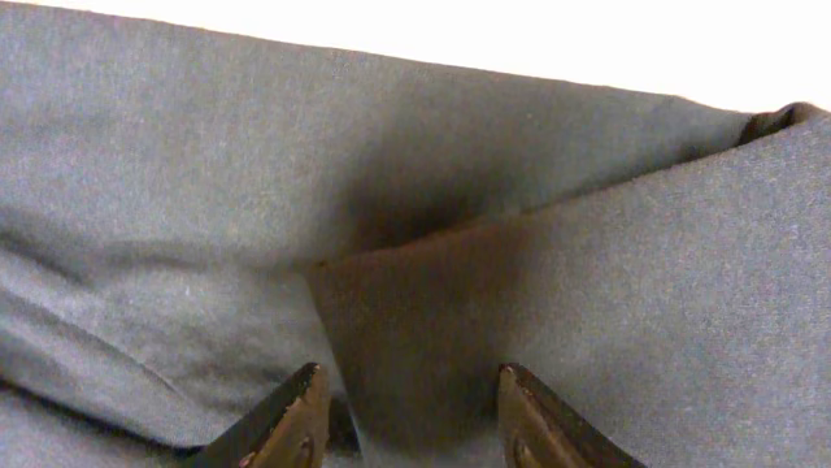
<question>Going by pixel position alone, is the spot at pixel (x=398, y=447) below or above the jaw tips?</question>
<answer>below</answer>
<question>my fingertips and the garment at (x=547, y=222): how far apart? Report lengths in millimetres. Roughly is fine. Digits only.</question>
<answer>53</answer>
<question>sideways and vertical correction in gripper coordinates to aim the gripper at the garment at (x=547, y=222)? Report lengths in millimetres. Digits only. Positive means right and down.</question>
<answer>[35, -28]</answer>
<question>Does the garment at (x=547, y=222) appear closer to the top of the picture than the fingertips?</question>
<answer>yes</answer>
